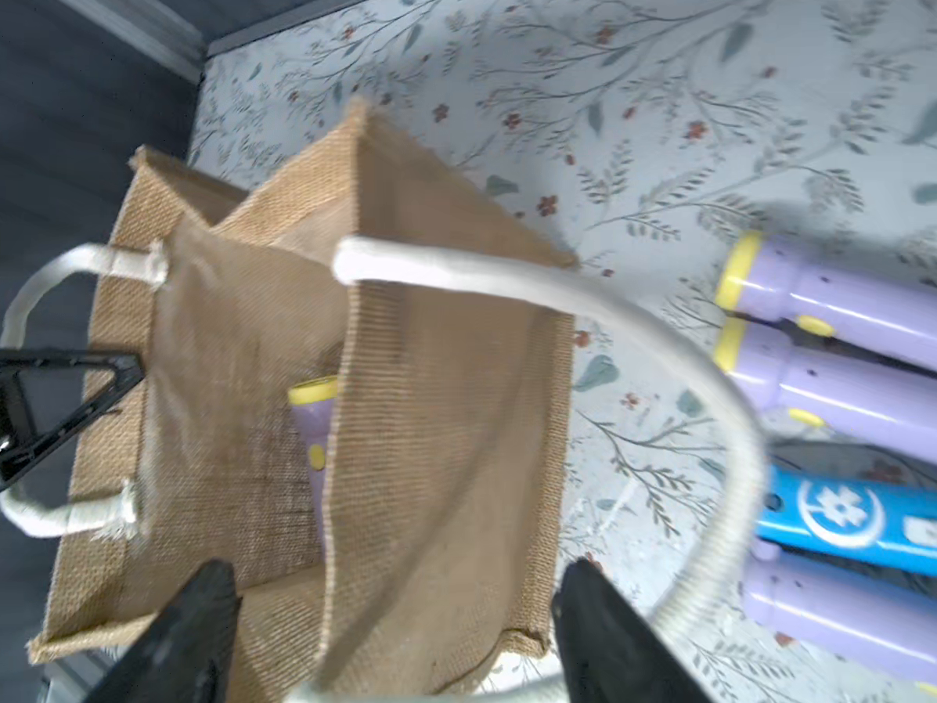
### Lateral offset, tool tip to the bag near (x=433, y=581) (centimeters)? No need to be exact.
1 cm to the right.

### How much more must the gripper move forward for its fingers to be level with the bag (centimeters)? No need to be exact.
Approx. 8 cm.

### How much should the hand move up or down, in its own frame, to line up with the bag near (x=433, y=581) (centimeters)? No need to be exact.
10 cm down.

